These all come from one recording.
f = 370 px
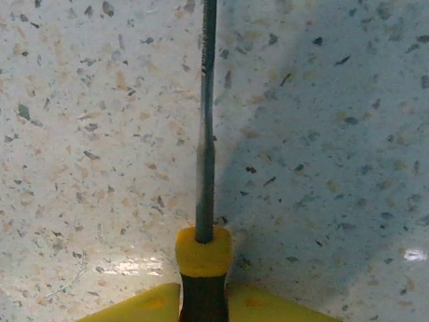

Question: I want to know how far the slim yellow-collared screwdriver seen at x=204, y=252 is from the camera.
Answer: 7.7 centimeters or so.

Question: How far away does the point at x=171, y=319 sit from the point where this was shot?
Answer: That's 7.0 centimeters.

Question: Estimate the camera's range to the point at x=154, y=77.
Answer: The depth is 8.2 centimeters.

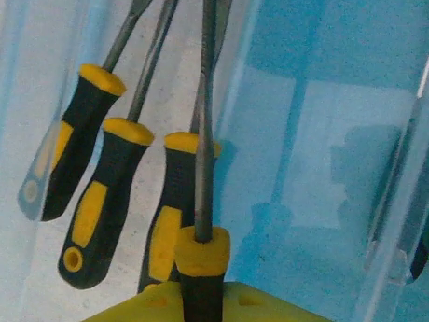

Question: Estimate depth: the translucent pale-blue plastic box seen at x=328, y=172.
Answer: It's about 17.1 centimeters away.

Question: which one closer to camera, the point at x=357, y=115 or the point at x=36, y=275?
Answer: The point at x=357, y=115, by the look of it.

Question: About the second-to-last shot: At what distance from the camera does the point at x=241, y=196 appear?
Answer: It's about 8.6 centimeters away.

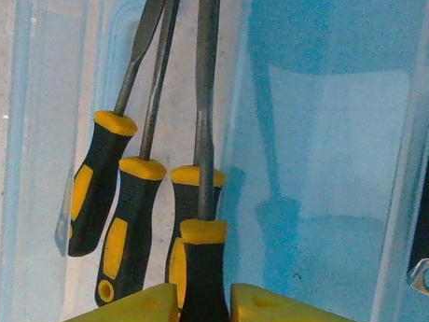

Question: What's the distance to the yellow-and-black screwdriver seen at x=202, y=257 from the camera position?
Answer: 8.8 centimeters.

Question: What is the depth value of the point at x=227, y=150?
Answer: About 20.4 centimeters from the camera.

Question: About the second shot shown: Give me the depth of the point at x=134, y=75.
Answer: It's roughly 21.7 centimeters from the lens.

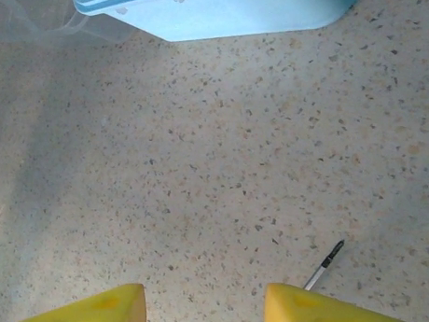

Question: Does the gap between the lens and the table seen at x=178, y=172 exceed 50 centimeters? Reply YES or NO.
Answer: NO

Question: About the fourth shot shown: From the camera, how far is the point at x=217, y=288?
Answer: 20.9 centimeters or so.

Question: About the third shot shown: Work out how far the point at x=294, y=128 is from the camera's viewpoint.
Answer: Maybe 18.3 centimeters.

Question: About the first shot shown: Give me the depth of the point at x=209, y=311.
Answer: It's about 8.0 centimeters away.

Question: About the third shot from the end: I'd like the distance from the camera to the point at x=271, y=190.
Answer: Approximately 18.2 centimeters.

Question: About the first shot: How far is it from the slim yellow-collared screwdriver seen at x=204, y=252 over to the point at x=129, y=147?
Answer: Straight line: 3.1 centimeters.

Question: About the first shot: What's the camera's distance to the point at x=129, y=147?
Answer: The camera is 8.8 centimeters from the point at x=129, y=147.

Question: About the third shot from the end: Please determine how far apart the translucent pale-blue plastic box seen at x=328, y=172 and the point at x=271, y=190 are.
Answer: It comes to 2.8 centimeters.

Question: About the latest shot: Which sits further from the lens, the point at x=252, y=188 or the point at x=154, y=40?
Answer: The point at x=154, y=40.

